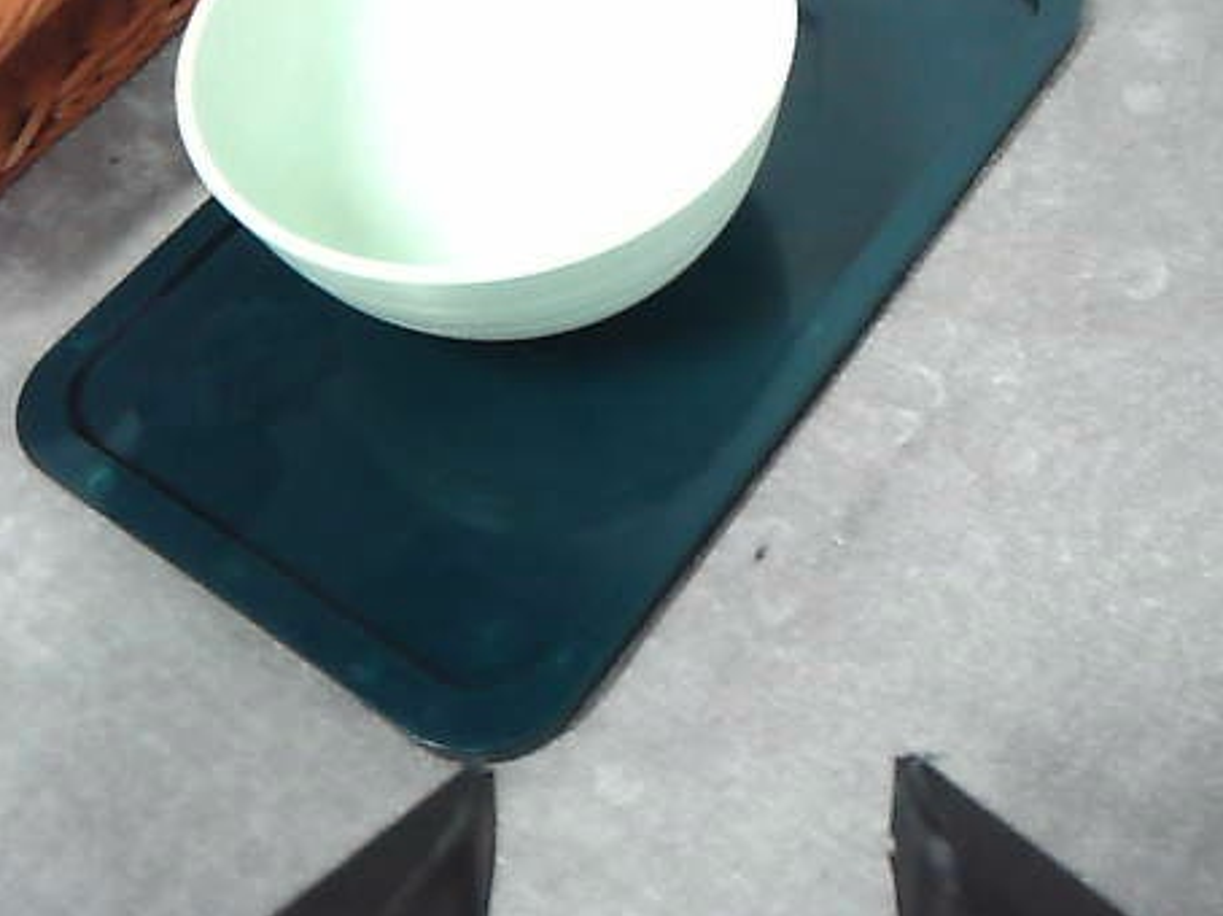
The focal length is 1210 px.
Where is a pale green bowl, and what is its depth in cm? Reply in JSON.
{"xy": [491, 82], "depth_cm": 31.6}
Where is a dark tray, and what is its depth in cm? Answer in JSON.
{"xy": [612, 486], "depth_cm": 27.7}
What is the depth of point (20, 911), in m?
0.248
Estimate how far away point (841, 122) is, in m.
0.319
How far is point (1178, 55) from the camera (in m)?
0.324
